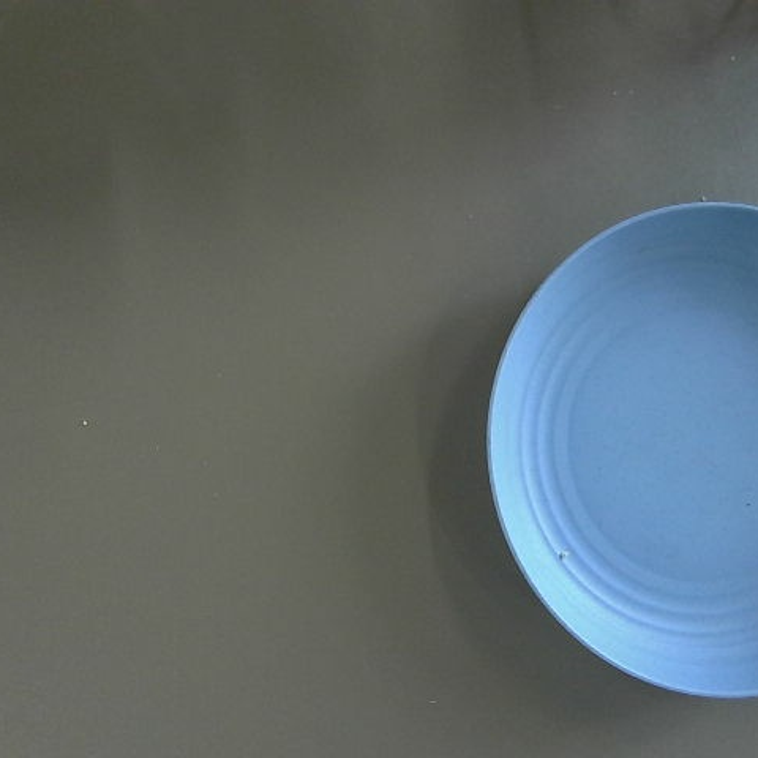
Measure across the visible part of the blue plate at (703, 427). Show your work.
Actual size ≈ 22.3 cm
Edges: (703, 204), (703, 694)
Apparent size = 694 − 204 = 490 px
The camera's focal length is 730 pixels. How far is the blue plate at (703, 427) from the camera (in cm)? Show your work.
Distance = focal length × actual size / apparent size = 730 × 22.3 / 490 = 33.2 cm
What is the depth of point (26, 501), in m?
0.32
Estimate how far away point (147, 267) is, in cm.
33.9
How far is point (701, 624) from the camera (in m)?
0.35
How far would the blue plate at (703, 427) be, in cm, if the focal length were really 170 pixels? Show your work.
Distance = focal length × actual size / apparent size = 170 × 22.3 / 490 = 7.7 cm
